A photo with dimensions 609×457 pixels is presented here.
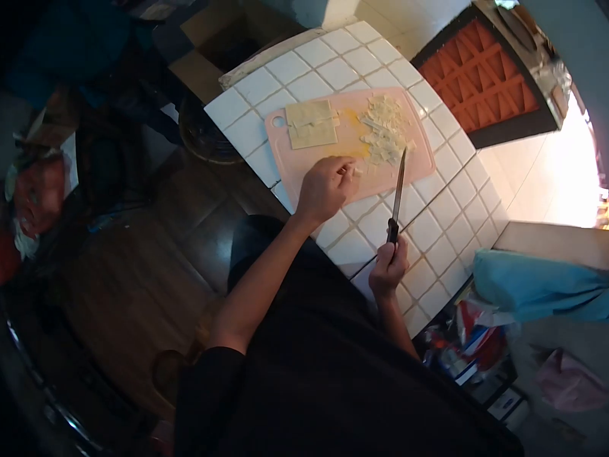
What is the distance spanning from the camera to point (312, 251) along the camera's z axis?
51.2 cm

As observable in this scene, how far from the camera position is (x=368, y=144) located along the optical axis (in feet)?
1.518

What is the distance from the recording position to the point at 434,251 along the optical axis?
502mm

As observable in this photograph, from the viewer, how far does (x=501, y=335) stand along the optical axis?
0.657 metres

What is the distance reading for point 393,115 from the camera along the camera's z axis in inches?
18.16

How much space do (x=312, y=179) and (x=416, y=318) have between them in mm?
422

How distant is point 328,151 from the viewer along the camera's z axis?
18.06 inches

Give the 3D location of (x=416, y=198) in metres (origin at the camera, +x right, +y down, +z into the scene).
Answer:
(0.253, -0.069, 0.486)

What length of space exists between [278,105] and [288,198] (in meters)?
0.204

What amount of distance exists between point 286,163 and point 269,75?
0.225m

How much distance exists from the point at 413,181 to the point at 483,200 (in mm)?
253

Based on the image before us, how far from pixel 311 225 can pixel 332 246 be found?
0.348 feet

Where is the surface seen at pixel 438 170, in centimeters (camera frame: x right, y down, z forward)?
(31.8, -14.2, 48.6)

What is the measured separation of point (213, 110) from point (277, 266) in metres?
0.365

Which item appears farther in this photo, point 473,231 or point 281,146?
point 473,231

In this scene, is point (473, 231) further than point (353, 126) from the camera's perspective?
Yes

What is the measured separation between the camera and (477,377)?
0.701m

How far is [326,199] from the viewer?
0.392 meters

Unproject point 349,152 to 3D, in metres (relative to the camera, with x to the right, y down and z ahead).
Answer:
(0.091, -0.158, 0.462)

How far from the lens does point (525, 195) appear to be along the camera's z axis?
1493 millimetres
